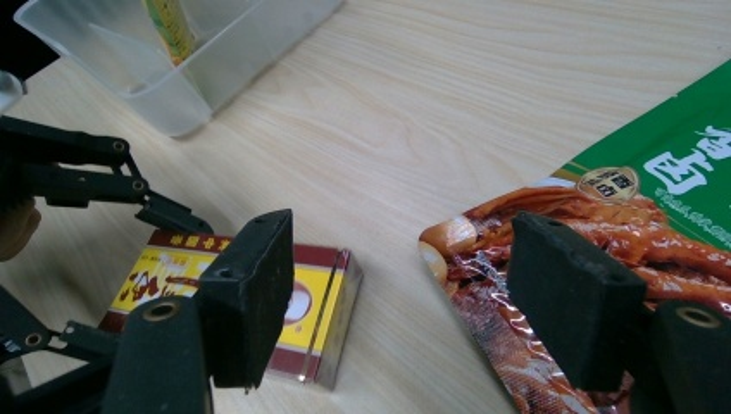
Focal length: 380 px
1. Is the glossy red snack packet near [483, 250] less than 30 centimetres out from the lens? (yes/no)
Yes
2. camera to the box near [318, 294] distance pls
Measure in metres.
The depth is 0.164 metres.
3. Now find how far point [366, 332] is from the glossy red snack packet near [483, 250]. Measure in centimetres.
Just about 6.6 centimetres.
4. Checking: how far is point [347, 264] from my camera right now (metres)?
Somewhere near 0.172 metres.
